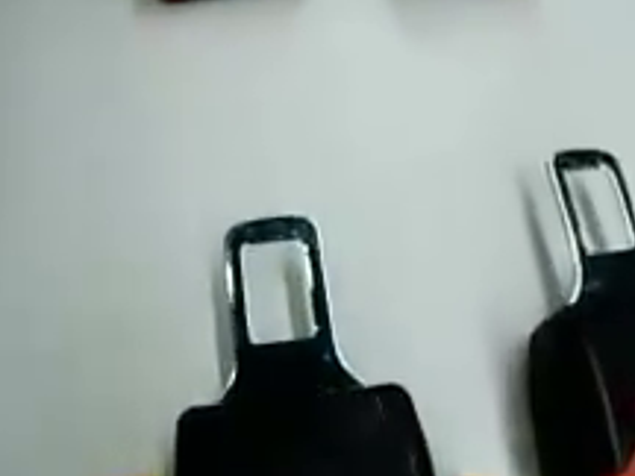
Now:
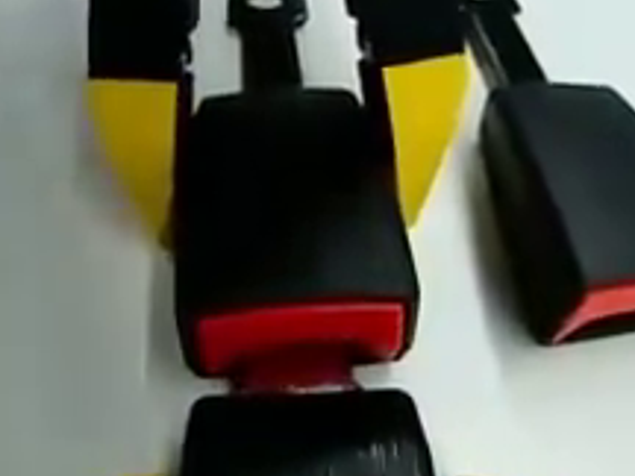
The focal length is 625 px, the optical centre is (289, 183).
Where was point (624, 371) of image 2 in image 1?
[487, 3]
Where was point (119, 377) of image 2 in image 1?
[99, 18]
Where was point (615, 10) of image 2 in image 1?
out of view
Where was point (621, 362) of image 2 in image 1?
out of view
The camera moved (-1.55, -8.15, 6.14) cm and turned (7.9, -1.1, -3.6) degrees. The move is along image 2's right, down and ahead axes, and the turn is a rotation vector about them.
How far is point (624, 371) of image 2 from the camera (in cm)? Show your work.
Same point in image 1: (487, 3)
Lens distortion: too large to triangulate
Depth by eye ≈ 14.8 cm
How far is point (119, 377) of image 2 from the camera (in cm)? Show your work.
Same point in image 1: (99, 18)
Lens distortion: too large to triangulate
Depth by eye ≈ 14.9 cm
